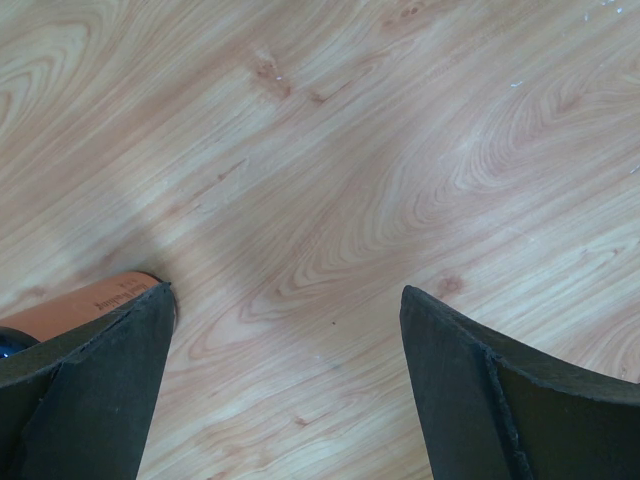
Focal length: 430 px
Distance from the point at (497,407) to the point at (126,417)?
A. 8.4 cm
B. 4.0 cm
C. 12.2 cm
D. 5.8 cm
A
Distance from the point at (590,210) to the point at (394,229)?
A. 49.4 cm
B. 24.1 cm
C. 11.8 cm
D. 101.3 cm
C
Distance from the point at (398,35) to the point at (158,77)?
A. 22.7 cm
B. 14.9 cm
C. 34.5 cm
D. 52.4 cm
B
